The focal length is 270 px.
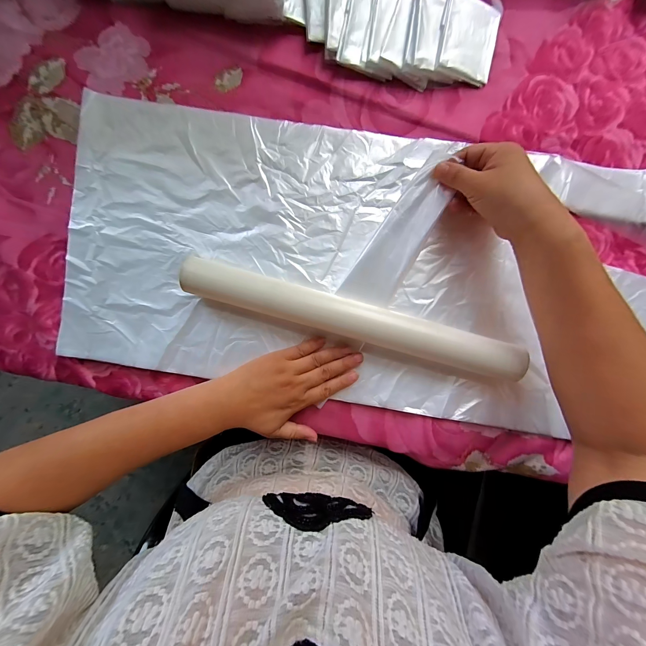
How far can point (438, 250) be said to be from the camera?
0.311m

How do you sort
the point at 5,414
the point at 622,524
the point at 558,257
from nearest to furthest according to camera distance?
the point at 622,524
the point at 558,257
the point at 5,414

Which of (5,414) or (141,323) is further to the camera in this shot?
(5,414)

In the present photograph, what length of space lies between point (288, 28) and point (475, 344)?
1.346 feet

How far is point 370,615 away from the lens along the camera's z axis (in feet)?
0.574

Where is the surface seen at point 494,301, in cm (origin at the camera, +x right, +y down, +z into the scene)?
(19.2, -2.4, 30.7)

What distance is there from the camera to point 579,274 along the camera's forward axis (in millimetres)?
218

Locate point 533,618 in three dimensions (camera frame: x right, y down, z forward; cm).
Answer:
(13.5, 19.0, 17.7)

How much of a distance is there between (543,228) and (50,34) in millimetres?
569

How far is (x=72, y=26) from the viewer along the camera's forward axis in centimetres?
32.0

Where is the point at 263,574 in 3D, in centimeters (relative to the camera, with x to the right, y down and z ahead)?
(-4.1, 17.5, 19.1)

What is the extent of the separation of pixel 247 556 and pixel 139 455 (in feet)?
0.419

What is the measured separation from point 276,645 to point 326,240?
32.3cm

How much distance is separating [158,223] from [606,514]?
46.5cm

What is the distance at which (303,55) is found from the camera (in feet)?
1.046

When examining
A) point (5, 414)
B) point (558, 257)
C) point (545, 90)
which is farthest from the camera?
point (5, 414)

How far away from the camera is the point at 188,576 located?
18.4cm

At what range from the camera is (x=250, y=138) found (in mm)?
312

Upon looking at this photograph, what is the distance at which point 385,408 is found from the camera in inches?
12.40

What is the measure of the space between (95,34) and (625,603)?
676 millimetres

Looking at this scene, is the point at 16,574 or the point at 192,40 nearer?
the point at 16,574

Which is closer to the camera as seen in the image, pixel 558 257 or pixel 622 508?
pixel 622 508

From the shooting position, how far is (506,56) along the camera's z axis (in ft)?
1.019
